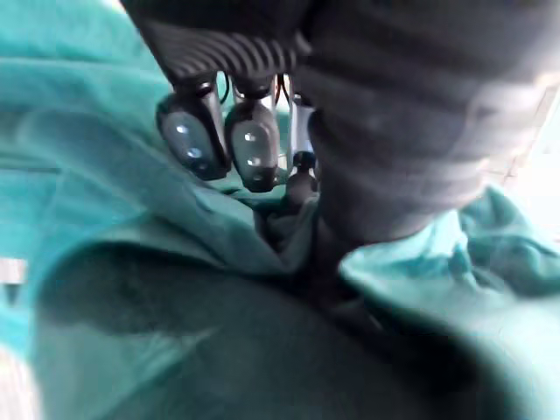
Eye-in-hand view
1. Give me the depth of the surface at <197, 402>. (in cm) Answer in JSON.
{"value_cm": 6.2}
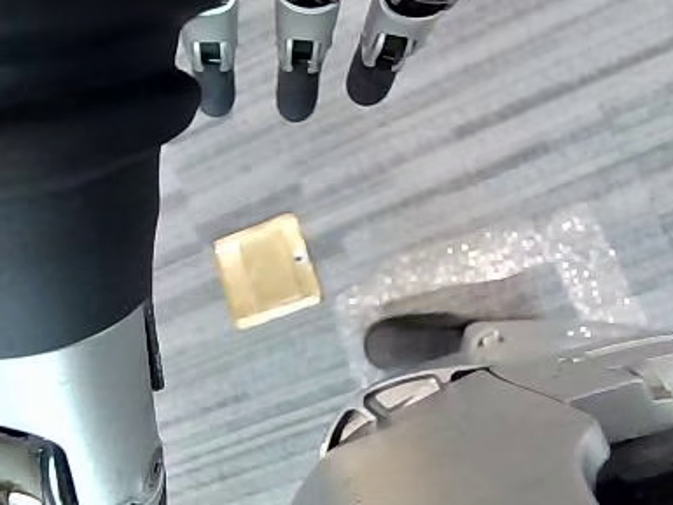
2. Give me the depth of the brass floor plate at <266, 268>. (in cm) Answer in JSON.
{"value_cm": 63.5}
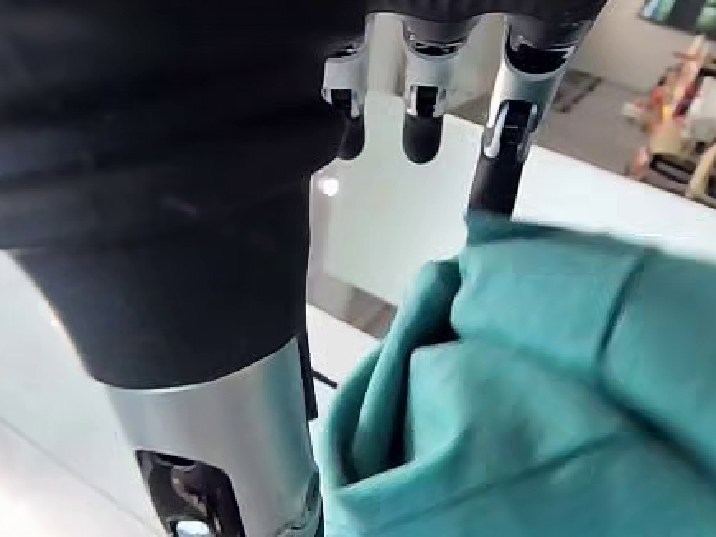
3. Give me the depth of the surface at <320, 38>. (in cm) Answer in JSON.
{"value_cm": 5.5}
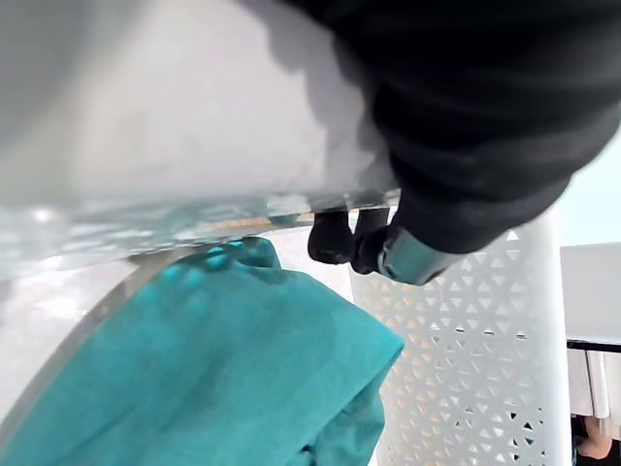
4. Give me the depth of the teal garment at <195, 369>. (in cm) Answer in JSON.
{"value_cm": 12.8}
